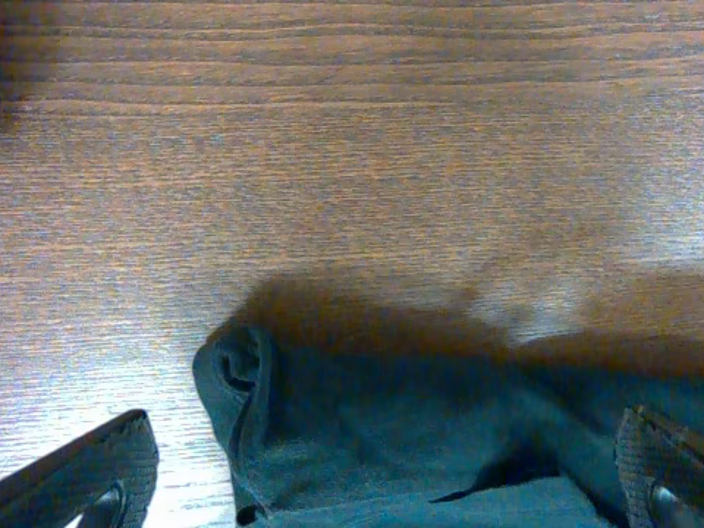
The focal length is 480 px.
[request] Tell me whether the dark garment near 423,440 sits left of the fingers. (Y/N)
[reply] N.
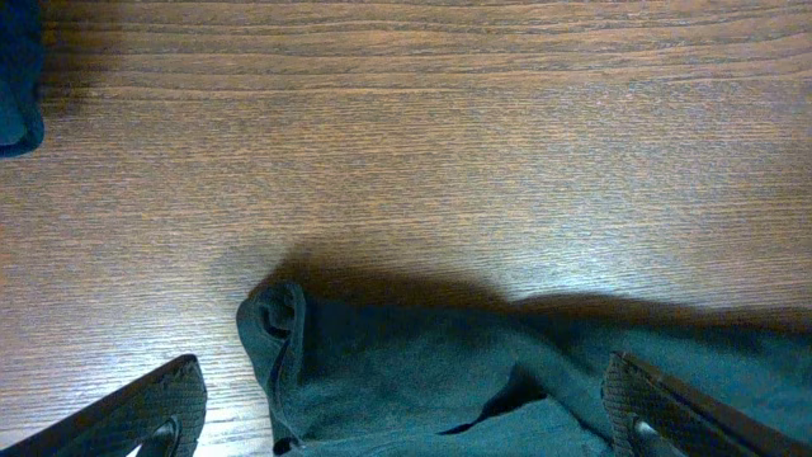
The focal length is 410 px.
[request] Tell me whether the dark fabric near 20,36 sits left of the fingers. (Y/N)
[reply] Y.
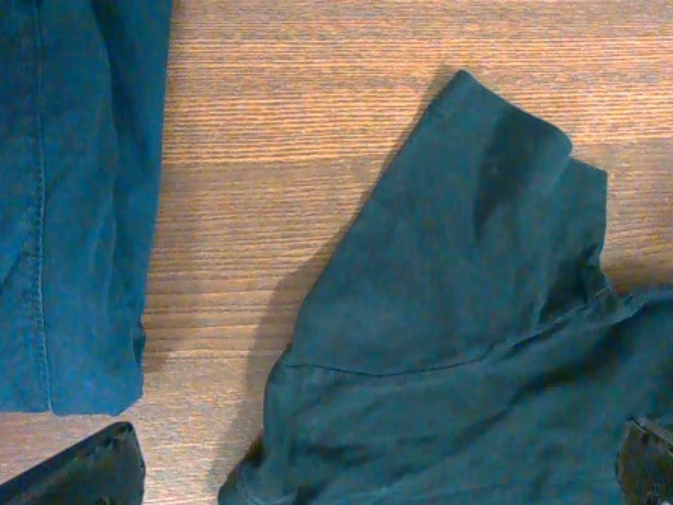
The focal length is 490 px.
[request] Tell me whether the dark garment near 471,368 sits left of the fingers. (Y/N)
[reply] N.
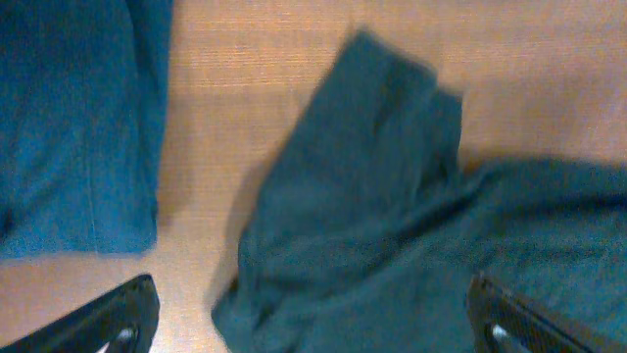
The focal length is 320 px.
[request] Tell me whether the dark garment near 377,226 sits left of the fingers. (Y/N)
[reply] N.
